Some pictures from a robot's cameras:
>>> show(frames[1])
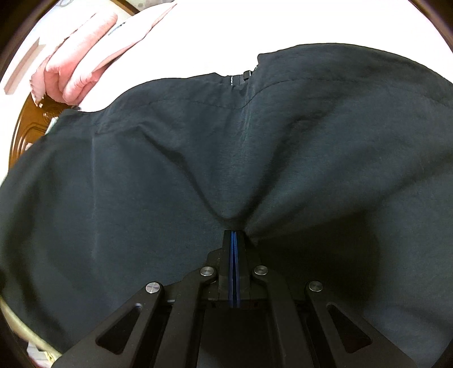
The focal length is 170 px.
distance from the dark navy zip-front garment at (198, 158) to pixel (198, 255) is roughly 3.0 in
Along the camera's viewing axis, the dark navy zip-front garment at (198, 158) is 5.5 in out.
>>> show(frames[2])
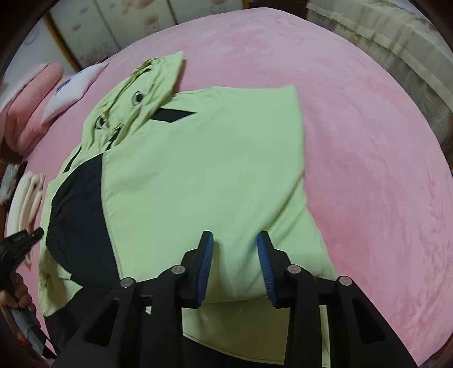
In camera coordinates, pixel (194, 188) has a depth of 6.9 in.
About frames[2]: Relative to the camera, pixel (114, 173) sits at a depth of 8.2 in.
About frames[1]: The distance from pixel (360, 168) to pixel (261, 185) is 2.8 in.
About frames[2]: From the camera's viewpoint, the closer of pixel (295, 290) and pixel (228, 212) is pixel (295, 290).
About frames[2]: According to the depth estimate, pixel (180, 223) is 6.3 in from the camera.
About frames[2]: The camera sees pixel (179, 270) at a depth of 3.0 in.
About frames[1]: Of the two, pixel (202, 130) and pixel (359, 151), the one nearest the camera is pixel (359, 151).
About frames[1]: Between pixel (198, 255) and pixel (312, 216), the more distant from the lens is pixel (198, 255).
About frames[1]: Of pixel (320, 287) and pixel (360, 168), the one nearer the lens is pixel (320, 287).
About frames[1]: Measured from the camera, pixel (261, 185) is 4.7 in away.
